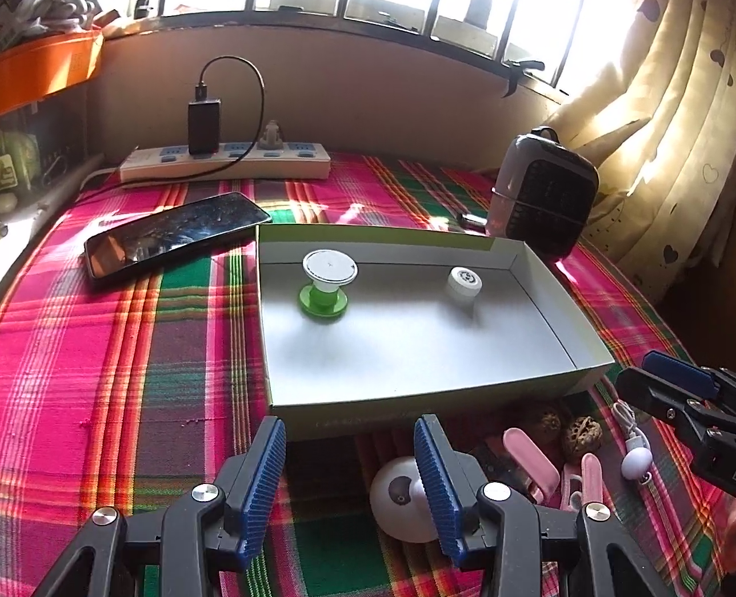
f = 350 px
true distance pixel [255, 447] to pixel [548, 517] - 82 millimetres
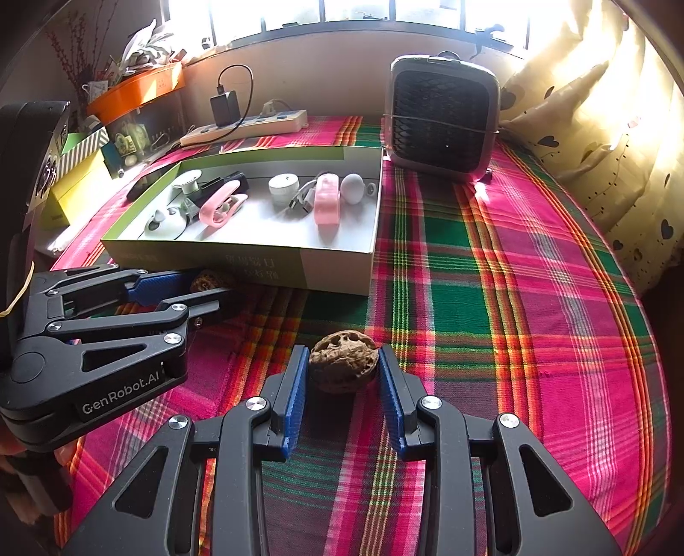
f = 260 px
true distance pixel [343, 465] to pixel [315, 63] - 619 millimetres
